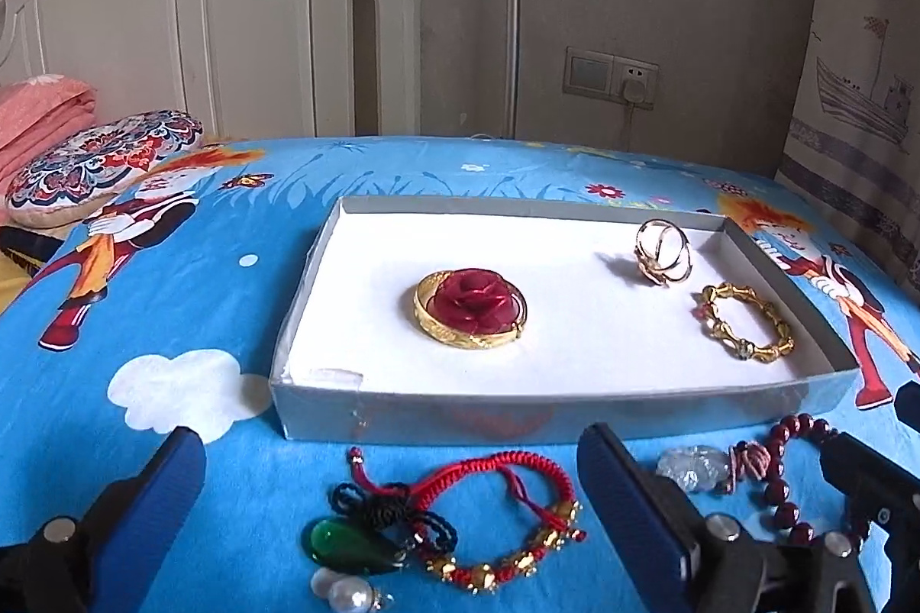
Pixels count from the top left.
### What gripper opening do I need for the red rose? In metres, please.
0.042 m

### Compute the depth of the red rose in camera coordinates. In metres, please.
0.225 m

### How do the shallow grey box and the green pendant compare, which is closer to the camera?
the green pendant

